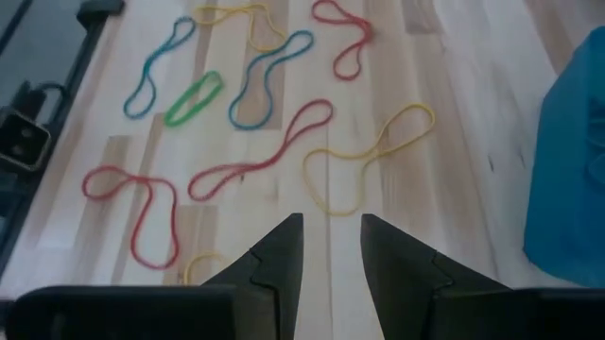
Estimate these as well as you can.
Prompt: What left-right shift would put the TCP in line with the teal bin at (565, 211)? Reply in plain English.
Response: Estimate: 14.8 cm right.

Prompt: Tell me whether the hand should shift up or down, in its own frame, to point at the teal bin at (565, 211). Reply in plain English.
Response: You'd move down.

